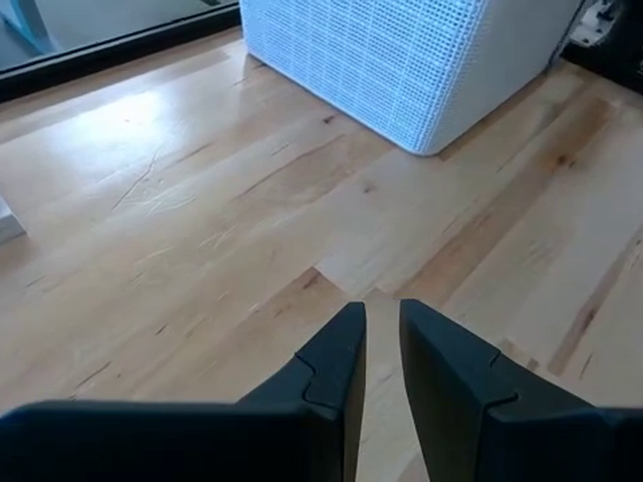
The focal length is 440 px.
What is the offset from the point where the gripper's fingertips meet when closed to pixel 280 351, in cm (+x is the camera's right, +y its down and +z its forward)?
(-4.0, 5.1, 17.2)

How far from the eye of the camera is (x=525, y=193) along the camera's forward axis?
403mm

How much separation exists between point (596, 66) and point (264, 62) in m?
0.444

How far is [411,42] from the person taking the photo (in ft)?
1.174

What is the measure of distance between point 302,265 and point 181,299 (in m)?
0.088

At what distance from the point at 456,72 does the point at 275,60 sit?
217mm

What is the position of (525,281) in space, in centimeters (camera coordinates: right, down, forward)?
(16.2, 3.2, 33.7)

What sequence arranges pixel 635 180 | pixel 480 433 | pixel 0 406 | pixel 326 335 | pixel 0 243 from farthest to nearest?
1. pixel 635 180
2. pixel 0 243
3. pixel 0 406
4. pixel 326 335
5. pixel 480 433

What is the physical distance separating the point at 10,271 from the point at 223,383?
16.9 centimetres

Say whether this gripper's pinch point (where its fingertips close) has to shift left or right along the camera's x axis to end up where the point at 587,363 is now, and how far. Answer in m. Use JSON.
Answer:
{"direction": "right", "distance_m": 0.174}

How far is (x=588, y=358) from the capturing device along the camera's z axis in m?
0.299

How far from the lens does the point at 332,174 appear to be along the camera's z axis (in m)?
0.391

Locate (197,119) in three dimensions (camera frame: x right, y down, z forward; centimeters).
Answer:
(-11.8, -11.6, 42.0)

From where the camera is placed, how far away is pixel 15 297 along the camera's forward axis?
0.287 meters

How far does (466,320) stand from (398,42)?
23.8 cm

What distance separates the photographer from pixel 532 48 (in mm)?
453

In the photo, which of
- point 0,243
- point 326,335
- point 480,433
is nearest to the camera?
point 480,433

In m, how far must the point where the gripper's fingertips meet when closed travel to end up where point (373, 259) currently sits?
0.229

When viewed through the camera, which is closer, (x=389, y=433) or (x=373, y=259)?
(x=389, y=433)

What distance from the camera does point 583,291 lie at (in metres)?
0.337

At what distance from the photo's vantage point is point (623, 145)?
0.472 metres

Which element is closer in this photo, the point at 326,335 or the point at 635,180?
the point at 326,335

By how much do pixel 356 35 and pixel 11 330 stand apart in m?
0.349

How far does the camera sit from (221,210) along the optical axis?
0.351m

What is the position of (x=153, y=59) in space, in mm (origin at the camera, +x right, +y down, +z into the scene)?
(-183, -198, 478)

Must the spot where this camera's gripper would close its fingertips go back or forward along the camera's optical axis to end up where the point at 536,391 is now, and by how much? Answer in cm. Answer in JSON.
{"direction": "back", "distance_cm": 4.9}
